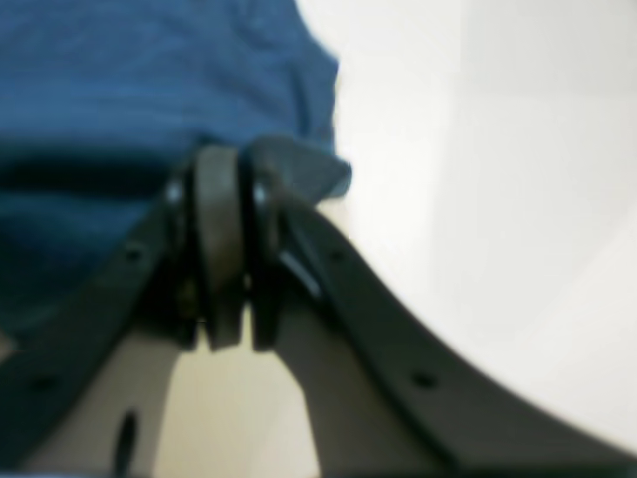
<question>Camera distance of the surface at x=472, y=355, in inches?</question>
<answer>Maybe 11 in.</answer>
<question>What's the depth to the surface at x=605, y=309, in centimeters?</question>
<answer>Approximately 31 cm.</answer>
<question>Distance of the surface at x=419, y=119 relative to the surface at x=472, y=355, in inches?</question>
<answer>6 in</answer>
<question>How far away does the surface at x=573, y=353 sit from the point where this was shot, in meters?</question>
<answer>About 0.30 m.</answer>
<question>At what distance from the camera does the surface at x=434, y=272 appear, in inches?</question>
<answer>11 in from the camera.</answer>
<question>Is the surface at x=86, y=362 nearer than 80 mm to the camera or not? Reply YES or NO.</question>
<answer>YES</answer>
